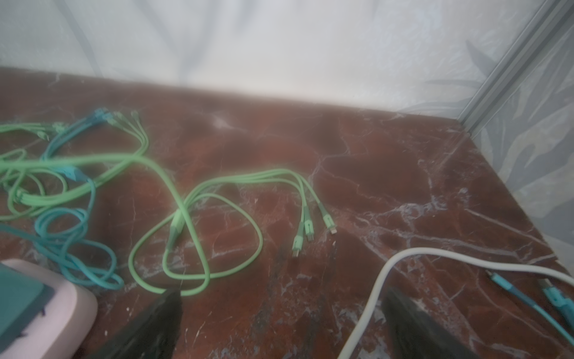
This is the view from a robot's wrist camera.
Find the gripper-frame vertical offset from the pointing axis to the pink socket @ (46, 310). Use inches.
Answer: down: 2.2
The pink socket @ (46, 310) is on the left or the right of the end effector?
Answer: left
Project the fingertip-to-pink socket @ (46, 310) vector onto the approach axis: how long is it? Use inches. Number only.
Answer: 1.2
